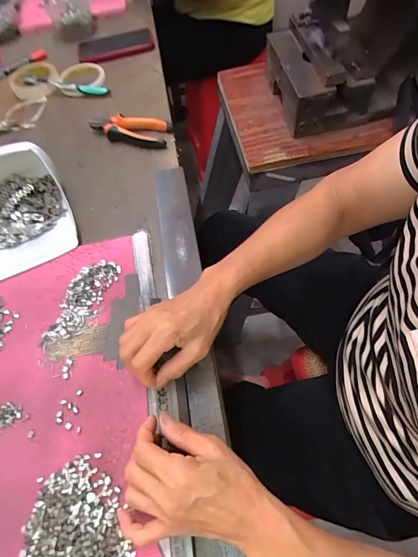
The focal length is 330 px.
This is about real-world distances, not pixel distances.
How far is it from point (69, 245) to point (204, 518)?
371mm

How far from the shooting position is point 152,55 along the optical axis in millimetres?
709

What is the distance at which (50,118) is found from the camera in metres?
0.636

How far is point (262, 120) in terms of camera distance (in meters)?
0.637

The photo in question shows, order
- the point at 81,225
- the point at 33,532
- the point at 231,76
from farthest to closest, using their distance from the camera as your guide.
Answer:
the point at 231,76 → the point at 81,225 → the point at 33,532

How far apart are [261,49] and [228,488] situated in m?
1.307

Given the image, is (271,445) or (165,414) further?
(271,445)

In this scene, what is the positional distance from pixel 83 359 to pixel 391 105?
2.119ft

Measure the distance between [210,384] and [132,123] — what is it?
0.459 metres

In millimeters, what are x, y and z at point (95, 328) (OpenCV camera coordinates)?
(-141, 62, 413)

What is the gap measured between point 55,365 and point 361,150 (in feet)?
1.939

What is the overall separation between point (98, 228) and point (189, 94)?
0.892 meters

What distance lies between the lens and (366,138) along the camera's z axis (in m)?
0.589

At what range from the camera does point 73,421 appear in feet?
1.188

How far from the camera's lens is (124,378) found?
38.0 cm

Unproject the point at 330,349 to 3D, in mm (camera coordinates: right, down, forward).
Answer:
(212, 124, 581)

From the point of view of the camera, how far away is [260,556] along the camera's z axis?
10.49 inches

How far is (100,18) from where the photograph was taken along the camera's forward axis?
0.822m

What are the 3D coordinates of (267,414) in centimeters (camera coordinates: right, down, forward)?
(10.2, 23.8, 58.0)

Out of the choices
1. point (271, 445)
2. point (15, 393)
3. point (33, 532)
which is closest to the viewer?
point (33, 532)

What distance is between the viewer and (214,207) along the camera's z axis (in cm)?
111.6

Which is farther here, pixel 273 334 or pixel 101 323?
pixel 273 334

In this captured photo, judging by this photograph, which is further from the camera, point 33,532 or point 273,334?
point 273,334
